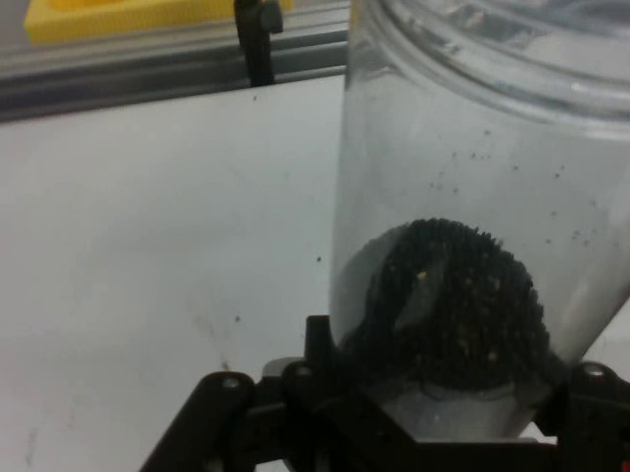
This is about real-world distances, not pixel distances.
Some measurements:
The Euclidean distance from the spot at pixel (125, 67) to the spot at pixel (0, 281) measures 31.7 centimeters.
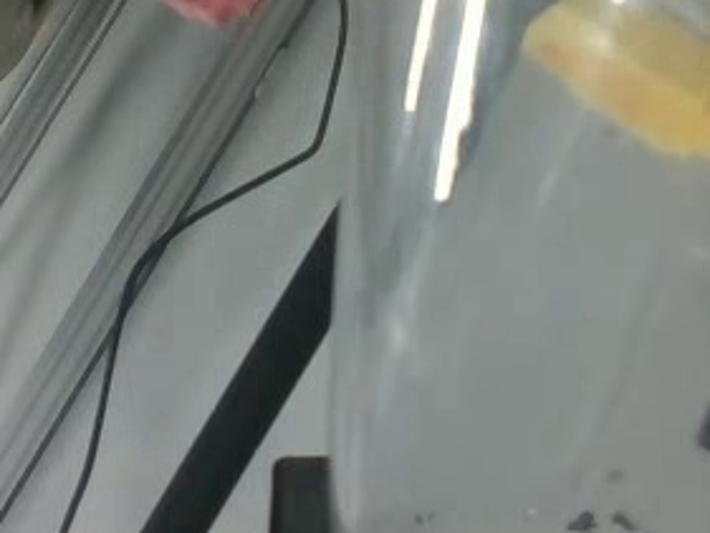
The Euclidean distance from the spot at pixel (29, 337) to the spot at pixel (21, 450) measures 31.0 centimeters.
